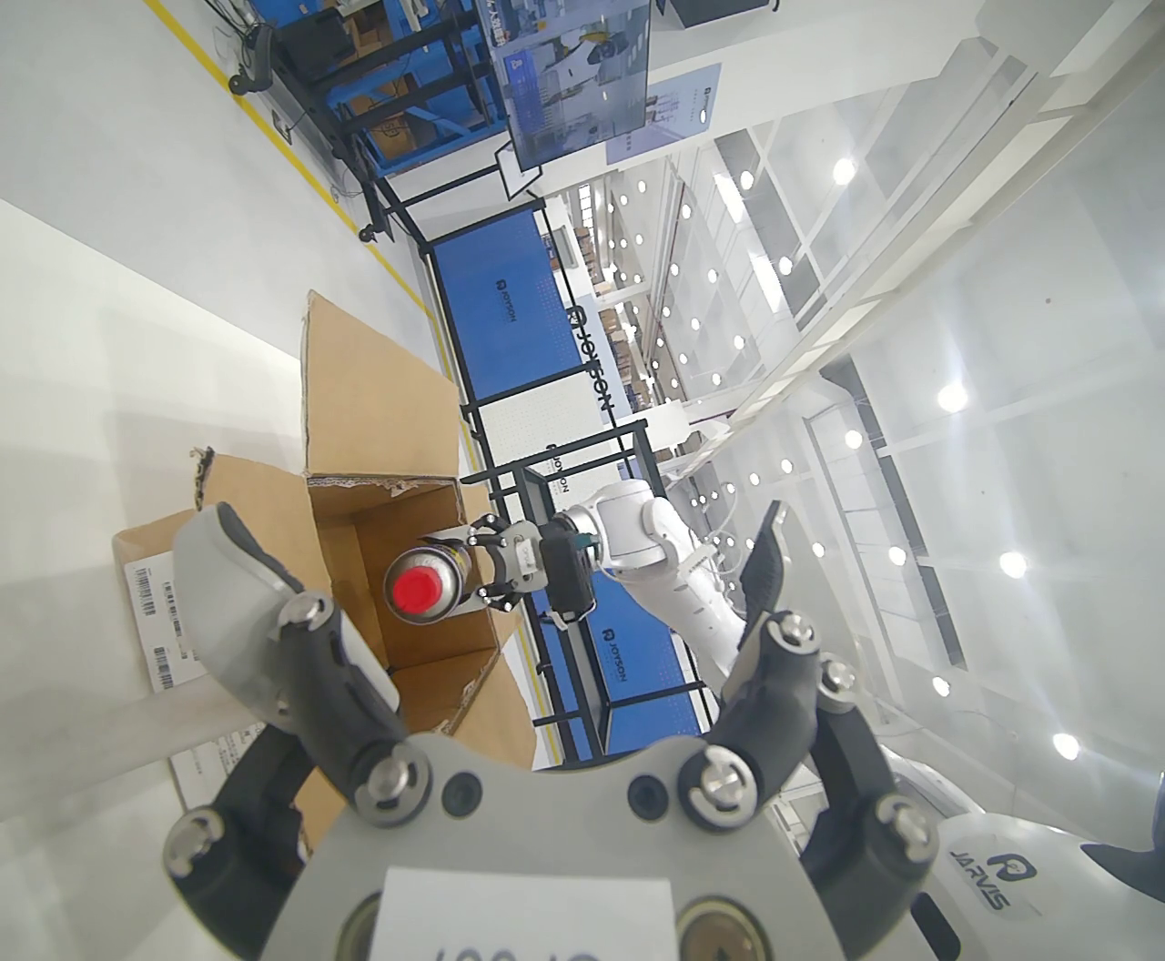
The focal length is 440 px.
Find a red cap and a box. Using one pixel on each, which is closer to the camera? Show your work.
Red cap: pixel (419, 585), depth ~ 32.4 cm
Box: pixel (378, 481), depth ~ 37.4 cm
Compare the depths: 32.4 < 37.4
Closer to the camera: red cap
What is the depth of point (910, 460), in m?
4.317
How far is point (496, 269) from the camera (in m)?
3.580
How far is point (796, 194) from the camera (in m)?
4.283
